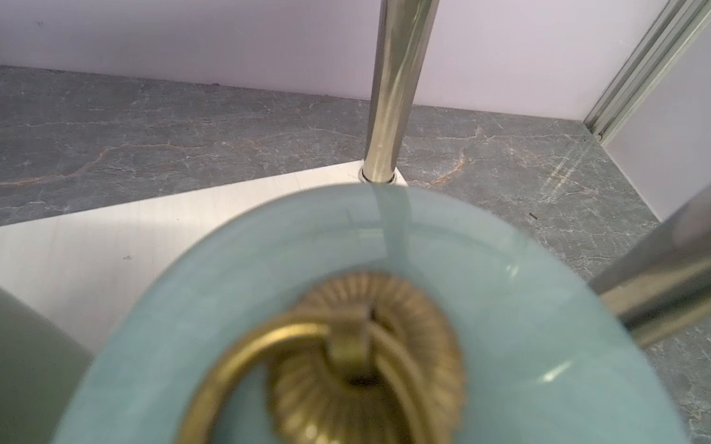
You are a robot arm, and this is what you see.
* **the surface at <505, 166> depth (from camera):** 398 mm
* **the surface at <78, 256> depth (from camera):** 187 mm
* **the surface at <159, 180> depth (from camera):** 314 mm
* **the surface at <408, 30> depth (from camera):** 164 mm
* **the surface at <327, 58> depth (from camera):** 423 mm
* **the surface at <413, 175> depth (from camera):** 366 mm
